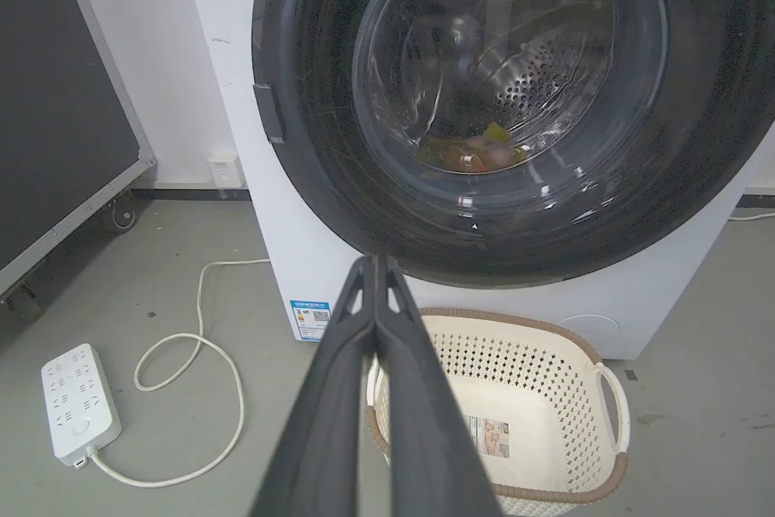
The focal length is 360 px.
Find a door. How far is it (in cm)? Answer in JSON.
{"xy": [310, 157], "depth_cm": 40.7}
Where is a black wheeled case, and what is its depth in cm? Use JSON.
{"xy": [8, 136], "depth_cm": 69.3}
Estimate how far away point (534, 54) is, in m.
0.368
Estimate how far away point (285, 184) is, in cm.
46.5
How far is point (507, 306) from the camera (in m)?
0.554
